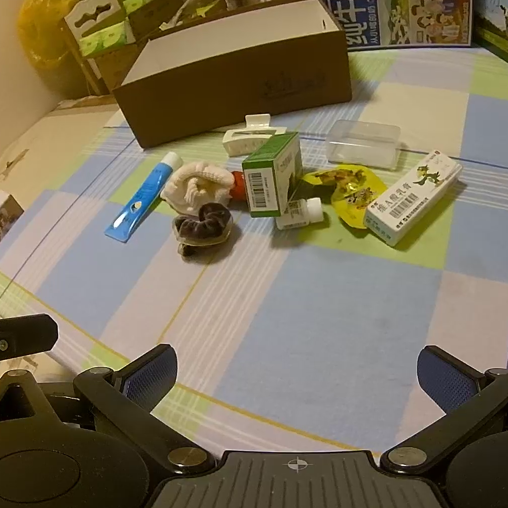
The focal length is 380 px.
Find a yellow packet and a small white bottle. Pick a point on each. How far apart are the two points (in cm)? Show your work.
Yellow packet: at (357, 184), depth ~ 39.1 cm
Small white bottle: at (302, 211), depth ~ 36.9 cm
Offset across the image ~ 6.8 cm
Depth offset = 39.1 - 36.9 = 2.2 cm
Distance = sqrt(offset across the image**2 + depth offset**2) = sqrt(6.8**2 + 2.2**2) = 7.1 cm
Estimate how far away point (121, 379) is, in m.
0.088
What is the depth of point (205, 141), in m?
0.524
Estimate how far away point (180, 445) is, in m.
0.061
